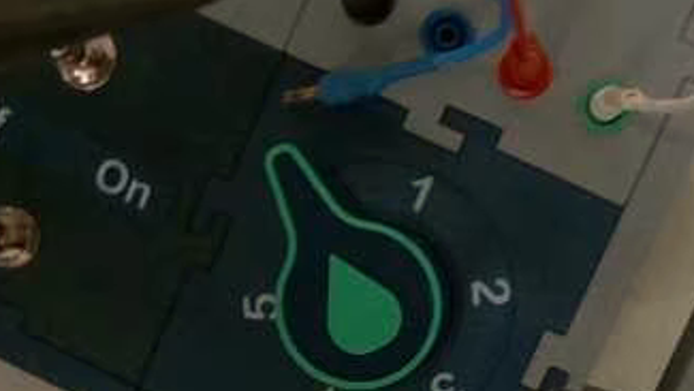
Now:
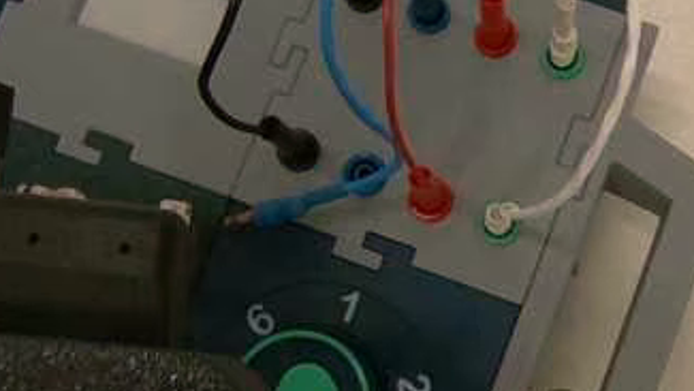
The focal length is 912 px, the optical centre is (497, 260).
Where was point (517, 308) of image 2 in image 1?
[618, 211]
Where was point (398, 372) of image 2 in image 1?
[473, 275]
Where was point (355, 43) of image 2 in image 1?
out of view
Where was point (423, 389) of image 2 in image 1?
[502, 296]
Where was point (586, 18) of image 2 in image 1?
out of view
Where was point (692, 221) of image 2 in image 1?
out of view
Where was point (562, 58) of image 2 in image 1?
out of view
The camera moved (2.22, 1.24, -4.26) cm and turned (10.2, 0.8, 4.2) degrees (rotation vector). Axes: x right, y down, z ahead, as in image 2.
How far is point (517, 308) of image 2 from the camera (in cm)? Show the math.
Same point in image 1: (618, 211)
Lens distortion: small
Corrected for the turn = (618, 211) rotated by (-10.2, -0.8, -4.2) degrees = (608, 365)
Shift in x = 608 - 517 = 91 px
Pixels from centre = 608 - 497 = 111 px
Depth = (focal length * move right - pixels from centre * move ahead) / shift = (912 * 2.22 - 111 * (-4.26)) / 91 = (2024.64 - (-472.86)) / 91 = 2497.5 / 91 = 27.4 cm
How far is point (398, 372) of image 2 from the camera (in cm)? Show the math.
Same point in image 1: (473, 275)
Lens distortion: small
Corrected for the turn = (473, 275) rotated by (-10.2, -0.8, -4.2) degrees = (467, 442)
Shift in y = 442 - 372 = 70 px
Pixels from centre = 442 - 260 = 182 px
Depth = (focal length * move down - pixels from centre * move ahead) / shift = (912 * 1.24 - 182 * (-4.26)) / 70 = (1130.88 - (-775.32)) / 70 = 1906.2 / 70 = 27.2 cm
